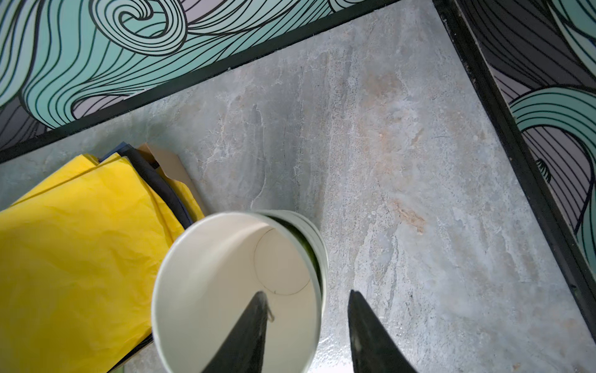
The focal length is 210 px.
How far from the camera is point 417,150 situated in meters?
0.302

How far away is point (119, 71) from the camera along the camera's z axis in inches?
13.41

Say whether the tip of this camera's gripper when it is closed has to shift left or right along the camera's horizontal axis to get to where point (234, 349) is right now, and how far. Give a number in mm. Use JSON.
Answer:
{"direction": "left", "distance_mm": 21}

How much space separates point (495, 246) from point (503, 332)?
0.099 metres

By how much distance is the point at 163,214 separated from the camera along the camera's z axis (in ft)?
0.933

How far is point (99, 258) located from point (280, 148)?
0.892 ft

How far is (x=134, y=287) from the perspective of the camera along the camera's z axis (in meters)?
0.267

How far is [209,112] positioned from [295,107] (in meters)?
0.144

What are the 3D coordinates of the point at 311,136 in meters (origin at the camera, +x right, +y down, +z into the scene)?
(0.008, -0.068, 0.321)

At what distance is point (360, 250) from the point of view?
292mm

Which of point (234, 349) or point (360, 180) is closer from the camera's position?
point (234, 349)

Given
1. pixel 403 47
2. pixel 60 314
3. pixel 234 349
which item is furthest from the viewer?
pixel 403 47

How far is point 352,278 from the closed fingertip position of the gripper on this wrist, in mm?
216

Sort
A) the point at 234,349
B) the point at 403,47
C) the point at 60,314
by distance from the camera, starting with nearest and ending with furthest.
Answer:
the point at 234,349 < the point at 60,314 < the point at 403,47

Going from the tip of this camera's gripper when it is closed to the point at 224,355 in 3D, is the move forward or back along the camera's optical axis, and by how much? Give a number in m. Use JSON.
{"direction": "back", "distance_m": 0.033}

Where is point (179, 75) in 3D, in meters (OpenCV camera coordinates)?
(-0.232, -0.184, 0.382)

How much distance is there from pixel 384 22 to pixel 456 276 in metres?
0.367

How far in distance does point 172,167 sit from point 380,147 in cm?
30.6

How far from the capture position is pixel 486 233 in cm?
27.8

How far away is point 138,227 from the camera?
0.911 ft

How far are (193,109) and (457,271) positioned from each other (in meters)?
0.453

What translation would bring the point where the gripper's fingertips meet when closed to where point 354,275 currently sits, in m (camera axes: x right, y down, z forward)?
(0.066, 0.068, 0.194)

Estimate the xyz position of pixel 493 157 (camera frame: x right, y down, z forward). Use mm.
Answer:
(257, -34, 290)

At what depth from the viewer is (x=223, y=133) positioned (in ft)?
1.107

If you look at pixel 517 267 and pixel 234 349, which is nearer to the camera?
pixel 234 349

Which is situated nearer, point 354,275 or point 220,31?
point 354,275

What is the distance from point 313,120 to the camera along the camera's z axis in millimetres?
325
